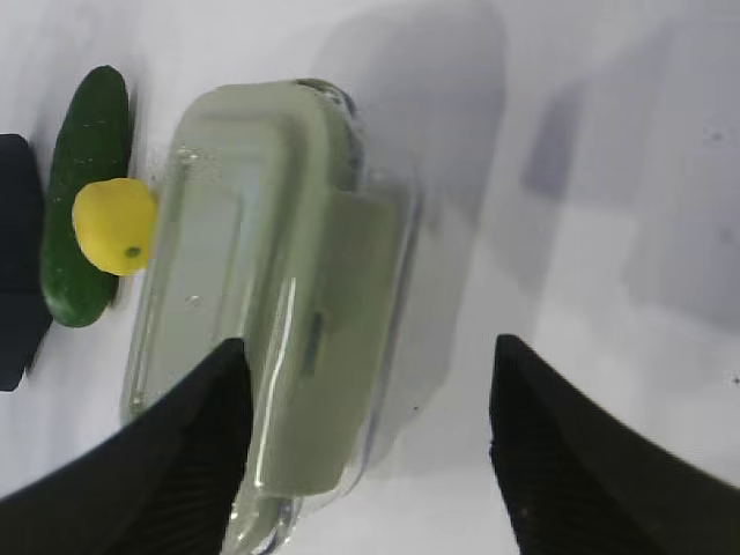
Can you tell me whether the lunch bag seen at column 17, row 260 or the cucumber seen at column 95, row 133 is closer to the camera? the cucumber
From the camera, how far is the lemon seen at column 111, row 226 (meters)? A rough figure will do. 0.30 meters
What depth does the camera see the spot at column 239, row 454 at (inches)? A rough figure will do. 4 inches
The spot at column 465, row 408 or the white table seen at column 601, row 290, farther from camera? the spot at column 465, row 408
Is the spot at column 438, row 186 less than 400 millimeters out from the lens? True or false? true
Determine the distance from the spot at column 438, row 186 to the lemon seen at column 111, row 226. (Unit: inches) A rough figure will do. 8 inches
